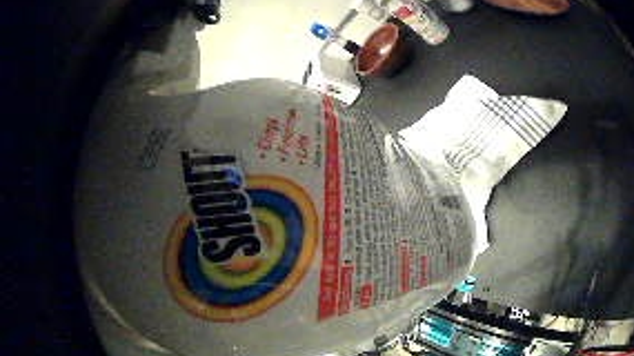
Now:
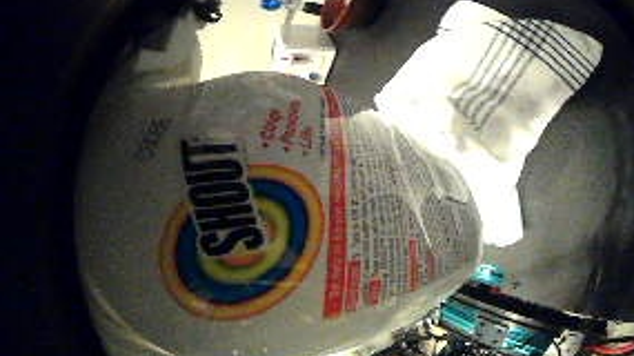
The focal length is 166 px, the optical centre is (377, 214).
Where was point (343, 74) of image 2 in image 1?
[363, 112]
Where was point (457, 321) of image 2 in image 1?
[433, 336]
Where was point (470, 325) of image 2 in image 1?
[446, 340]
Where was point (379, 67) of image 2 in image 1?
[395, 115]
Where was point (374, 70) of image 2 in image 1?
[391, 116]
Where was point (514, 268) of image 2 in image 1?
[483, 275]
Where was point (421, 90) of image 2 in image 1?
[426, 141]
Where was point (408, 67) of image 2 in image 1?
[420, 123]
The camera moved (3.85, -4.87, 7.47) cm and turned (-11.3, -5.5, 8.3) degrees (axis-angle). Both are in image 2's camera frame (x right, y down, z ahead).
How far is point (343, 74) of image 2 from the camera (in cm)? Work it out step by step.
Match in image 1: (363, 112)
Lens distortion: too large to triangulate
Depth by eye ≈ 39.0 cm
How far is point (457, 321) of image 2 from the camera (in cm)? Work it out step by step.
Match in image 1: (433, 336)
Lens distortion: too large to triangulate
Depth by eye ≈ 40.3 cm
